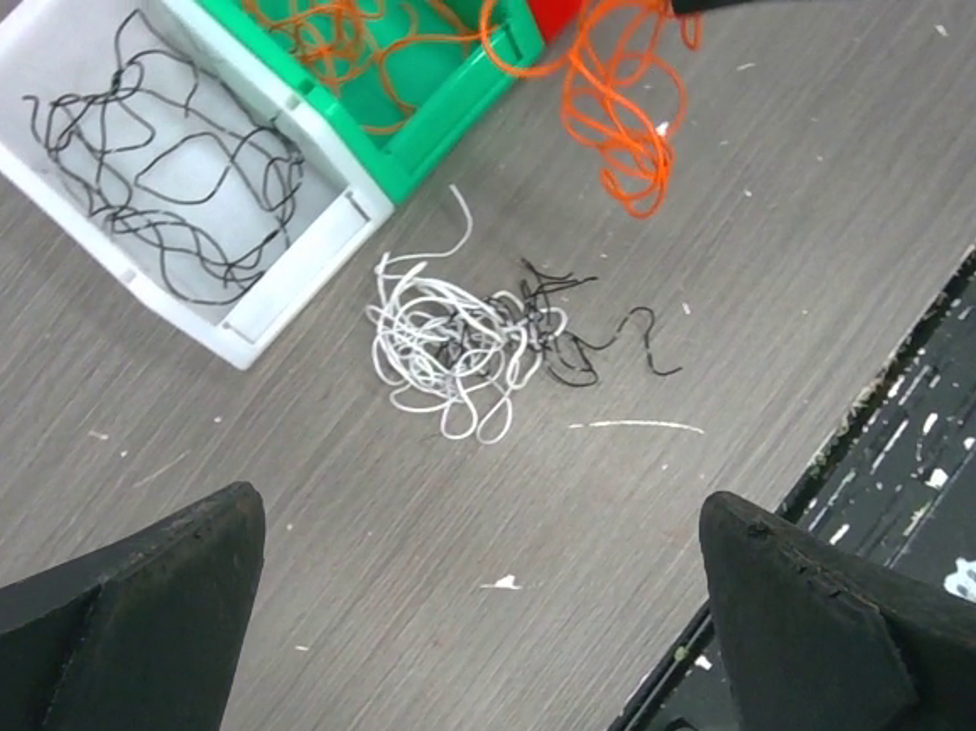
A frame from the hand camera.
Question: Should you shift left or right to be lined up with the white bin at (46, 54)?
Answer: left

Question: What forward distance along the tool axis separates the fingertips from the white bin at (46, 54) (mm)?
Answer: 277 mm

